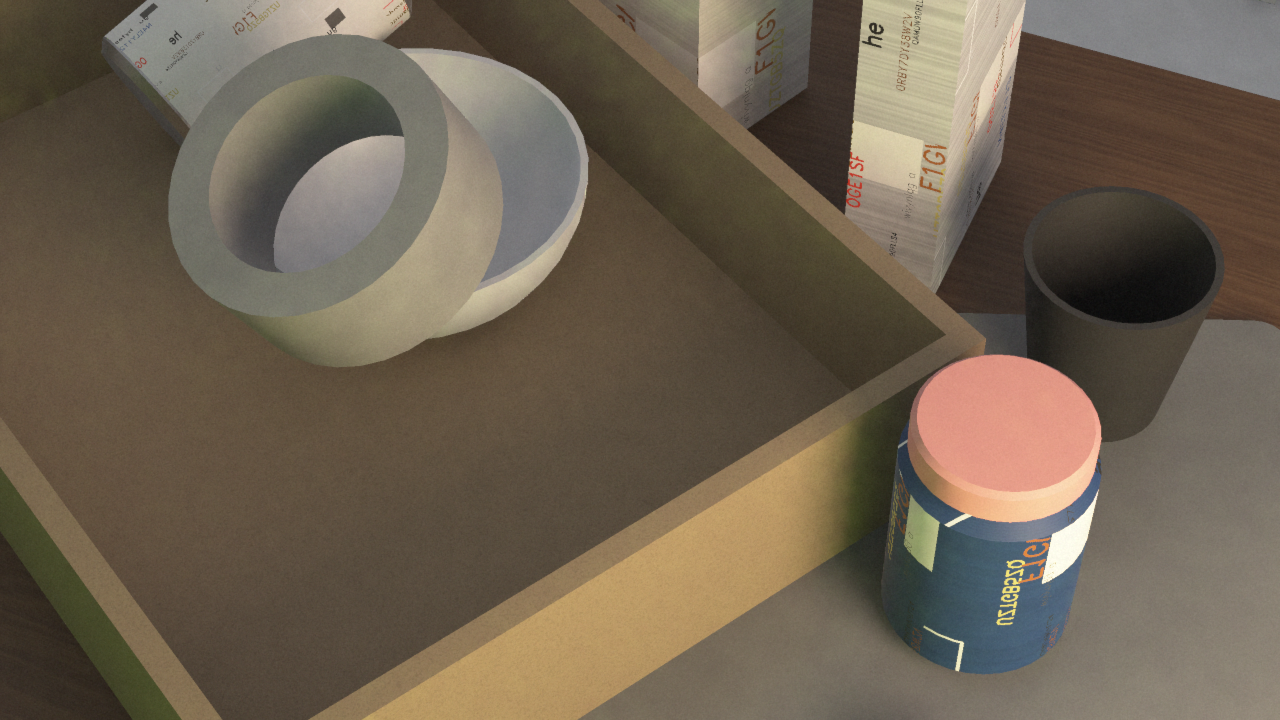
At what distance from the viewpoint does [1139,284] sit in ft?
2.804

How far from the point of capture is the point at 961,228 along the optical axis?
91.4 centimetres

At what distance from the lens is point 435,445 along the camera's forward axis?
0.849 meters

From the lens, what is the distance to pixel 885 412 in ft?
2.537

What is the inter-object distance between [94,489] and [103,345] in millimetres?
72

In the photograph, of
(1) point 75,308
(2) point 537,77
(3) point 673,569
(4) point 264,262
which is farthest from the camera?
(2) point 537,77

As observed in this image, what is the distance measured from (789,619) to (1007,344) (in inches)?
6.23

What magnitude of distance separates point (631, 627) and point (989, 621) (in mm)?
119

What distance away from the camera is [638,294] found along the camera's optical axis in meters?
0.899

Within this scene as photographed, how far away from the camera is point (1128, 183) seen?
3.106 feet

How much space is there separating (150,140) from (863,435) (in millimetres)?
361

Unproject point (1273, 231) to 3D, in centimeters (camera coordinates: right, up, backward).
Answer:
(26.0, 5.3, -92.7)

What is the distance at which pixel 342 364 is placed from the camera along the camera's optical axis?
2.644 feet

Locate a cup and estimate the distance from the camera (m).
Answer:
(1119, 281), 0.858 m

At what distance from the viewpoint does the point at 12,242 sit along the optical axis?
0.921 metres

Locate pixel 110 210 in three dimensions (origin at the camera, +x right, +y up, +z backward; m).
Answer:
(-0.219, 0.062, -0.933)

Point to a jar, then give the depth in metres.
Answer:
(990,513), 0.714 metres

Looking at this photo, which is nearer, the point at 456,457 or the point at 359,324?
the point at 359,324

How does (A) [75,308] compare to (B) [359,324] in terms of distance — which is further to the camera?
(A) [75,308]
